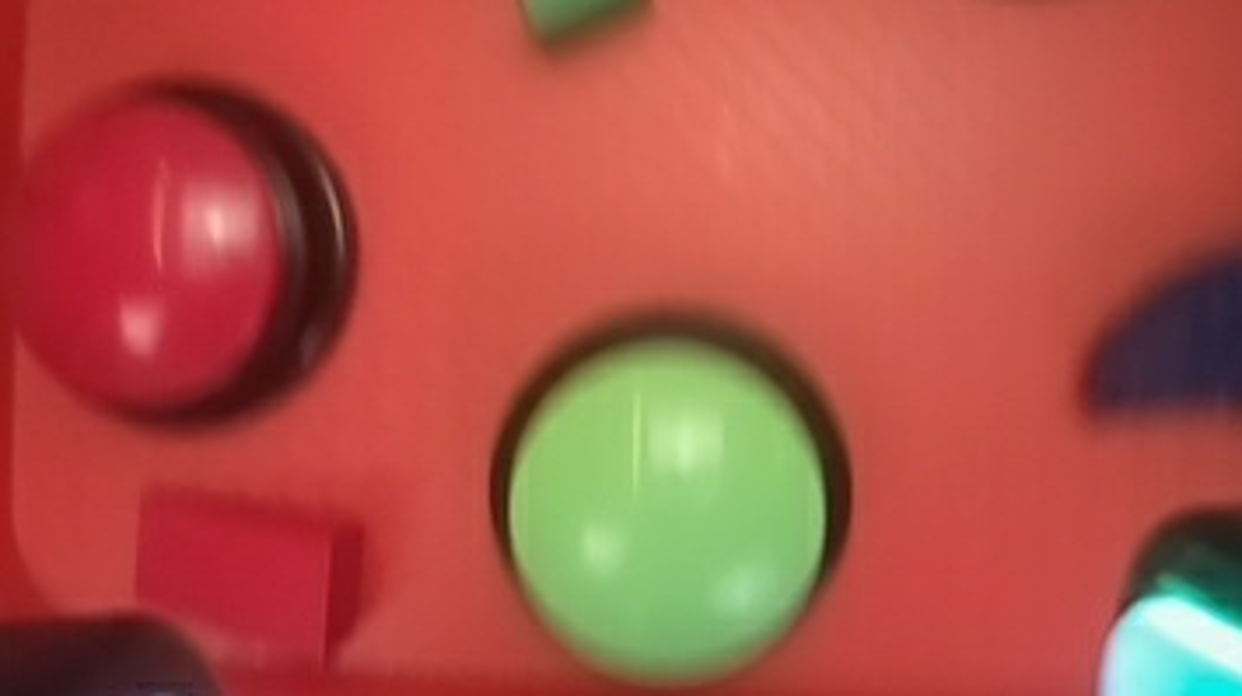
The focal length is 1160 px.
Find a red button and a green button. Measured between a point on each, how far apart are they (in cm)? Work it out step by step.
Red button: at (145, 243), depth ≈ 26.3 cm
Green button: at (666, 498), depth ≈ 25.7 cm
Difference across the image ≈ 13.3 cm
Depth difference = 26.3 - 25.7 = 0.6 cm
Straight-line distance = √(difference across the image² + depth difference²) = √(13.3² + 0.6²) = 13.3 cm
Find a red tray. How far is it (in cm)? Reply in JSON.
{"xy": [900, 166], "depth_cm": 28.8}
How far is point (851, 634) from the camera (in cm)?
28.7
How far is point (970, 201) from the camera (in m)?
0.287
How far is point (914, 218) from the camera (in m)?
0.288
